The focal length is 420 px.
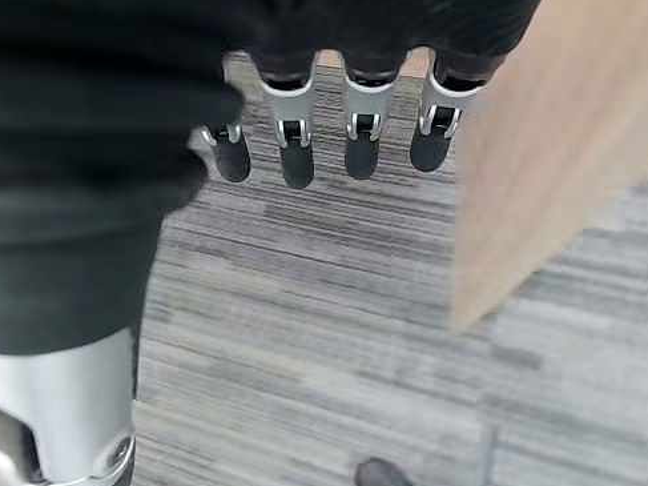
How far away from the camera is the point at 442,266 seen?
627mm

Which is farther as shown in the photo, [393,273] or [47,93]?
[393,273]

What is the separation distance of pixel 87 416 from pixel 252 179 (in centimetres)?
64.9

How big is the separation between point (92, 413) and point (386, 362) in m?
0.57

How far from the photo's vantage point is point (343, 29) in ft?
0.29

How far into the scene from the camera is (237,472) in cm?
59.2

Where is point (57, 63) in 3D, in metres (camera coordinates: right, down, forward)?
(-0.029, -0.019, 0.045)

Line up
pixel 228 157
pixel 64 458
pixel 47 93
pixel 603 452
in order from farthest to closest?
pixel 603 452 > pixel 228 157 > pixel 64 458 > pixel 47 93

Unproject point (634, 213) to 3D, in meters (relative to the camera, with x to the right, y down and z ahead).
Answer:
(0.420, -0.038, 0.621)

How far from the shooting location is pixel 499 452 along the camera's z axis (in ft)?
1.84

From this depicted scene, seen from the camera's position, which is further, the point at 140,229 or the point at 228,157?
the point at 228,157

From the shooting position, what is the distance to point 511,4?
0.08 metres

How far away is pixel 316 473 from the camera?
0.58 meters

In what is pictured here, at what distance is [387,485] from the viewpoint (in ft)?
1.85

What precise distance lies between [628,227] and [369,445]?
46.3 centimetres

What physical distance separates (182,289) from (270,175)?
0.24 meters

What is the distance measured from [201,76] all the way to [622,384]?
0.67m

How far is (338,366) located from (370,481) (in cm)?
15.8

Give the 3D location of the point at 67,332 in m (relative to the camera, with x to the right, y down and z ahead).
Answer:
(-0.037, 0.013, 0.057)

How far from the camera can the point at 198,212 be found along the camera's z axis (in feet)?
2.28

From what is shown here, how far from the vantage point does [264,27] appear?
0.07 metres

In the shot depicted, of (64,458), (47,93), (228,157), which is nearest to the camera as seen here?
(47,93)

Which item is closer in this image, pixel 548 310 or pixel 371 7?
pixel 371 7
